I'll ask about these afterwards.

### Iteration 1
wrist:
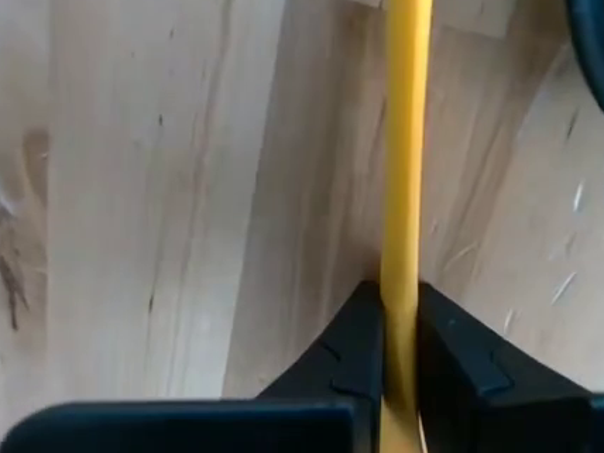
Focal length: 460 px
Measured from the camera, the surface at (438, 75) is 6 cm away.
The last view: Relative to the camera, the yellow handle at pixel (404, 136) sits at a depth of 7 cm.

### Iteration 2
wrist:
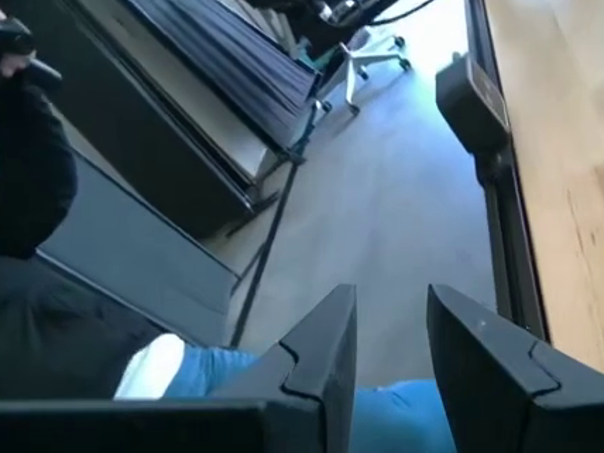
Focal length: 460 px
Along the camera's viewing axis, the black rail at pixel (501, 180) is 26 cm out.
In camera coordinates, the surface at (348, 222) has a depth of 197 cm.
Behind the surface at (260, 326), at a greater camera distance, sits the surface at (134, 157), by 79 cm.
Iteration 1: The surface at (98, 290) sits 9 cm from the camera.
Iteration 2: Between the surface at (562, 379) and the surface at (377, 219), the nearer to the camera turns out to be the surface at (562, 379).
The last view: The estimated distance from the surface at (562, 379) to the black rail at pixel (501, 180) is 23 cm.
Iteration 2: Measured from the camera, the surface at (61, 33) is 239 cm away.
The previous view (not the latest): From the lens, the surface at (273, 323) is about 9 cm away.
